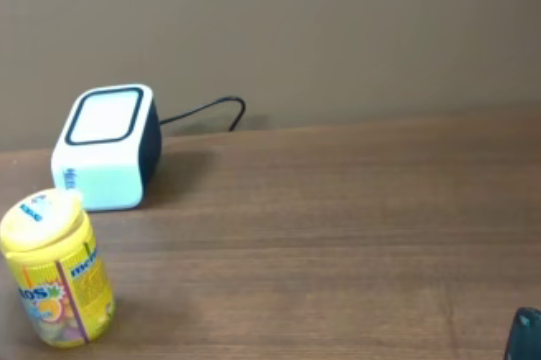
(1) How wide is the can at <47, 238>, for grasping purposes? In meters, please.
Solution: 0.052 meters
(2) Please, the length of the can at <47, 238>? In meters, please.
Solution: 0.103 meters
